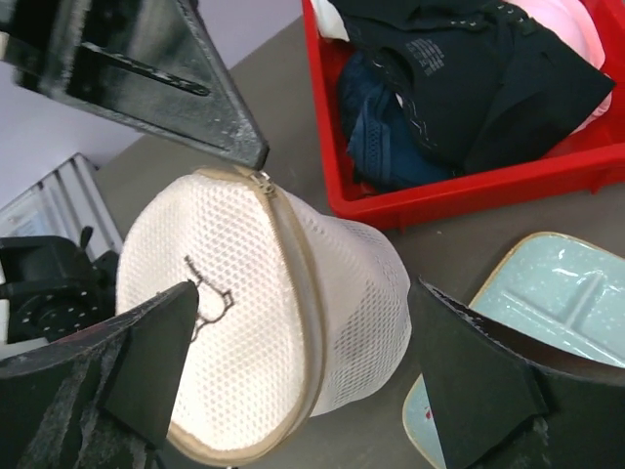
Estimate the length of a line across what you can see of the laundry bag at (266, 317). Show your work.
Actual size ≈ 17.4 cm
Edge pixels: (186, 175), (321, 413)
Size in the image = √((321 − 186)² + (413 − 175)²) = 274 px
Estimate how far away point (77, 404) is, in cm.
7.1
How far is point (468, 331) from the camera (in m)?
0.10
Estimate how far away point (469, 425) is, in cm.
9.5
